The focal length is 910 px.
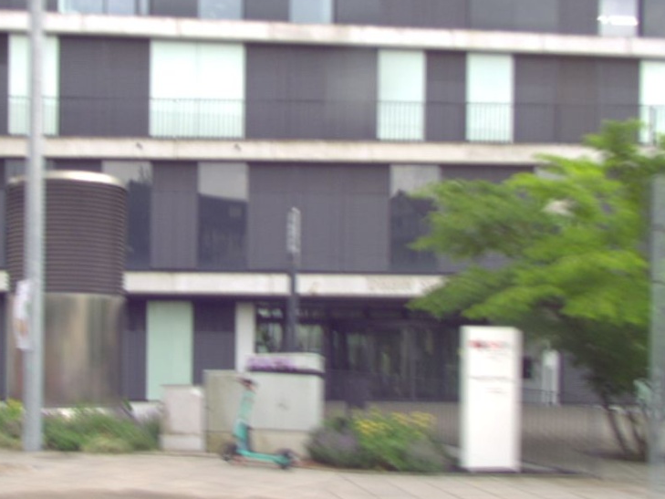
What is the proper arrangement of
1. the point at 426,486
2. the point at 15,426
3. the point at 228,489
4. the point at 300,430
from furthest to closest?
the point at 15,426 > the point at 300,430 > the point at 426,486 > the point at 228,489

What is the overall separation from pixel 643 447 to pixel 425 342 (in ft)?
57.2

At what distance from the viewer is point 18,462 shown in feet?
44.5

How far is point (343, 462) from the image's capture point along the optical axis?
12972 millimetres

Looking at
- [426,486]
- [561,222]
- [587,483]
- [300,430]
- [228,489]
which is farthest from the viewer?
[561,222]

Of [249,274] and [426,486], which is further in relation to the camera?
[249,274]

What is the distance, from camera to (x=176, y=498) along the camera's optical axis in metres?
9.88

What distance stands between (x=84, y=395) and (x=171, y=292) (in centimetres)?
720

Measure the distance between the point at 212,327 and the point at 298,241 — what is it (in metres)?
6.26

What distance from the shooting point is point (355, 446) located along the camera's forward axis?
1295cm

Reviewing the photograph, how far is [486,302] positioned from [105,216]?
7.94 meters

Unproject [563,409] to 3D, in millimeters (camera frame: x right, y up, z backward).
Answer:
(3281, -2287, -13967)

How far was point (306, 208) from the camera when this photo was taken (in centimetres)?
2617

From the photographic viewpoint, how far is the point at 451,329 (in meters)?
30.8

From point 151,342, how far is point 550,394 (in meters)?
14.2

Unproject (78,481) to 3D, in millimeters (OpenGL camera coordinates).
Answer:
(-3251, -2890, -11232)

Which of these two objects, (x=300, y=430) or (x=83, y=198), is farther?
(x=83, y=198)

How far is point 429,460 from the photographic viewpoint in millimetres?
12599

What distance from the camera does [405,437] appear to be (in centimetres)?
1332

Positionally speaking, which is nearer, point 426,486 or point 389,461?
point 426,486

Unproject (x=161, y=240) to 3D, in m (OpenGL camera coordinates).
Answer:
(-4.77, 0.30, -25.23)

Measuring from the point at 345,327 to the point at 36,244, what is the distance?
41.0 feet

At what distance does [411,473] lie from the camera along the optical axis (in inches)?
503
